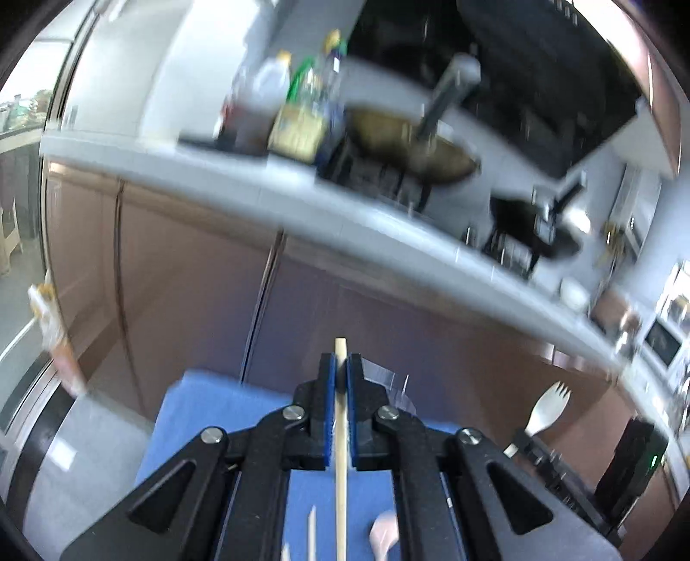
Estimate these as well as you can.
Taking depth into account, the wok at (414, 147) and the blue cloth at (203, 414) are 0.558 meters apart.
Relative to the camera, the dark pan at (531, 225) sits at a depth of 0.486 meters.
The depth of the wok at (414, 147) is 0.397 meters.
From where the picture was taken, the pale wooden chopstick at (341, 466) is about 0.114 meters away.
From the viewpoint of this photo, the blue cloth at (203, 414) is 0.335 meters away.
The depth at the kitchen counter at (268, 194) is 0.263 meters.
The distance between the lens and pixel (492, 437) is 0.569 meters.
The distance of the dark pan at (531, 225) from pixel (469, 259) is about 0.332 meters.
